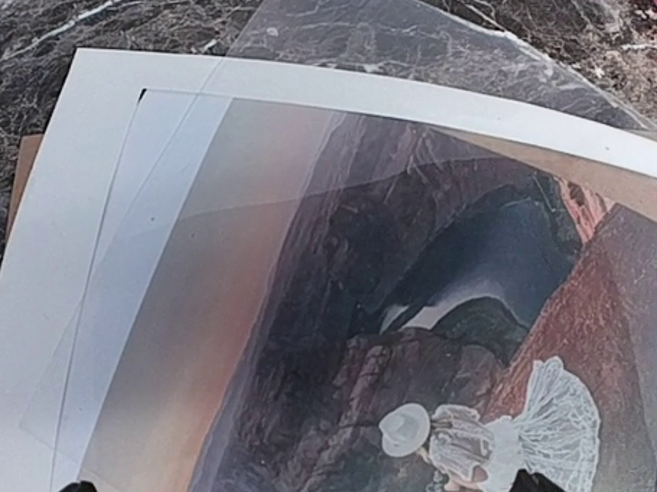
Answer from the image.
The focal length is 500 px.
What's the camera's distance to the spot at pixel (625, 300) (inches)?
Approximately 9.1 in.
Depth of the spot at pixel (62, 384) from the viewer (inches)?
About 7.8 in.
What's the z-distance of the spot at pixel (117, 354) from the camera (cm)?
Its depth is about 20.6 cm.
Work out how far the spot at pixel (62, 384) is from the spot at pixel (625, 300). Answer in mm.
That's roughly 284 mm.
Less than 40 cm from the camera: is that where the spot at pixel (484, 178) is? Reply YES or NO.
YES
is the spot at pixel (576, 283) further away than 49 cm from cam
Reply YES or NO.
NO
